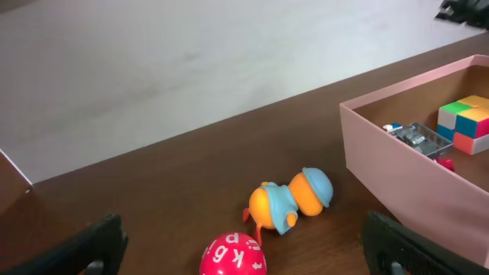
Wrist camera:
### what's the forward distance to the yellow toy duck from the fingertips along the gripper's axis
Approximately 15.5cm.

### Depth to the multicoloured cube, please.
Approximately 30.3cm.

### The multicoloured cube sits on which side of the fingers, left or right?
Right.

